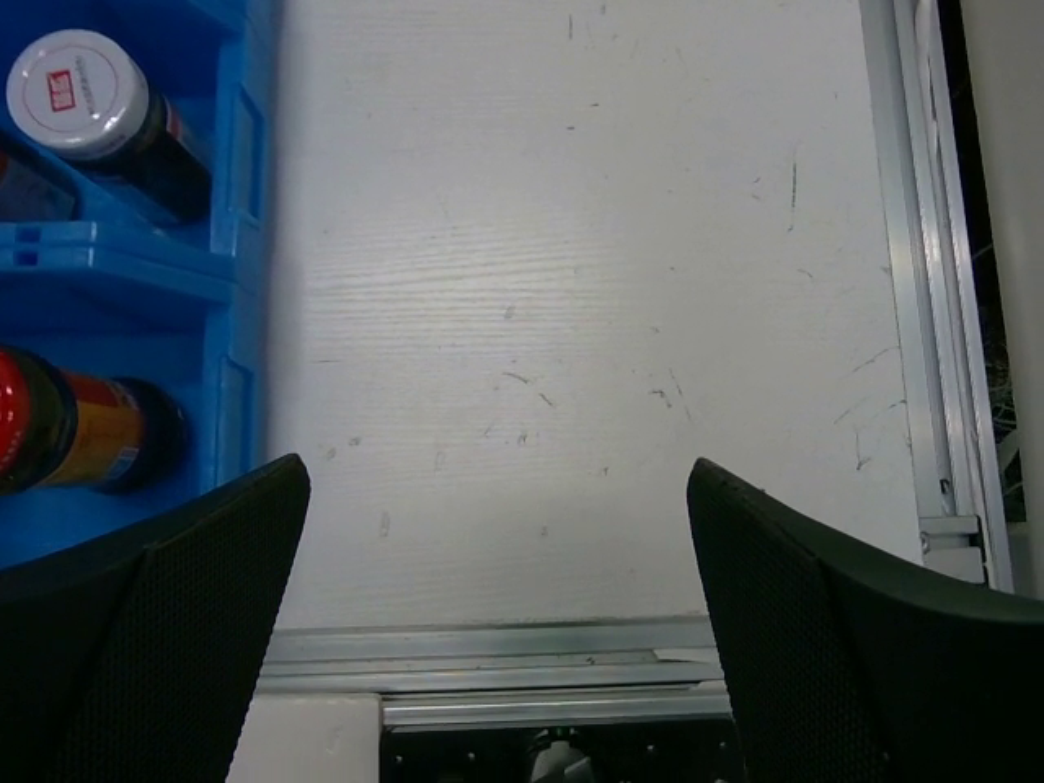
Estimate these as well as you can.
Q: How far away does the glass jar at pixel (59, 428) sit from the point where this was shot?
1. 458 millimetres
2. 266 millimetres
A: 2
